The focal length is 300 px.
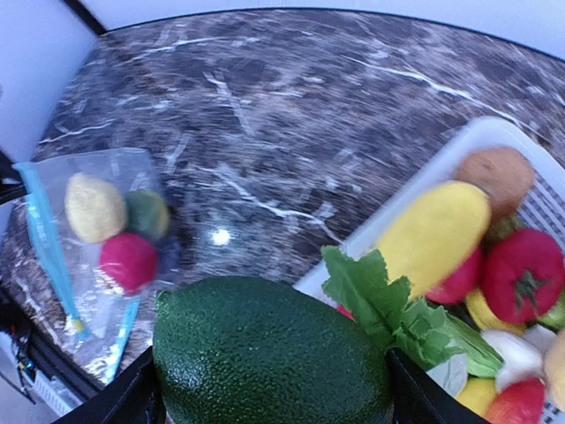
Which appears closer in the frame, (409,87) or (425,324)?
(425,324)

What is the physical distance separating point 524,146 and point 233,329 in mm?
283

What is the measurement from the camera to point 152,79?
50.4 cm

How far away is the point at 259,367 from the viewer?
0.07m

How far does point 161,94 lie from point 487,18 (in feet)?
1.93

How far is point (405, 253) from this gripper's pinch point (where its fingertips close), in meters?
0.13

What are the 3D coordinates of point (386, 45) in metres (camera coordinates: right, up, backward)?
(0.171, 0.255, -0.394)

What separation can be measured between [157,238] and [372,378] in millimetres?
341

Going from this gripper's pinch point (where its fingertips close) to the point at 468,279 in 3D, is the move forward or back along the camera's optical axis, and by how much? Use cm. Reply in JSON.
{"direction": "forward", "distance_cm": 12.8}

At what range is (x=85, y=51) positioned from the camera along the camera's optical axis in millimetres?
654

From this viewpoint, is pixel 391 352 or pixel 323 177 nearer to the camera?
pixel 391 352

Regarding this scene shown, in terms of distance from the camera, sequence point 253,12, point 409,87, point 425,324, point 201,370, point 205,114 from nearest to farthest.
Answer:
point 201,370, point 425,324, point 409,87, point 205,114, point 253,12

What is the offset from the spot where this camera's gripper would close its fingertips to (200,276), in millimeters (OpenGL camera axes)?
(-92, -27, -271)

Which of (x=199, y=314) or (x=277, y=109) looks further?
(x=277, y=109)

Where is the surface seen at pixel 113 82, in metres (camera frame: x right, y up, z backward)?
(-0.345, 0.278, -0.545)

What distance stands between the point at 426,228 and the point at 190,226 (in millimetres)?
295

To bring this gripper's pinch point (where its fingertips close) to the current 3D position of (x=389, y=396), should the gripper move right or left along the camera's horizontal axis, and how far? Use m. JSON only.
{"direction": "right", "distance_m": 0.032}

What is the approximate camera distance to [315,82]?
0.40 metres

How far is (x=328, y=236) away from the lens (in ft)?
1.11

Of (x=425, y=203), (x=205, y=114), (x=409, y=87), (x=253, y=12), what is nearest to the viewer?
(x=425, y=203)

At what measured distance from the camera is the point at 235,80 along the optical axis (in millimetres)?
443

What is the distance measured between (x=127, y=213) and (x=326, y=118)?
0.917 feet

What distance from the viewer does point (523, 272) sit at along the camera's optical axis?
0.17 metres

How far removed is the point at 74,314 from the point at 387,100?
46.5 cm

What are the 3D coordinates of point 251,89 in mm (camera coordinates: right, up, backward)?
(-35, 185, -430)

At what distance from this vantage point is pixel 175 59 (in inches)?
19.88

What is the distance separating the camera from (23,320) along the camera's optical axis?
0.43m
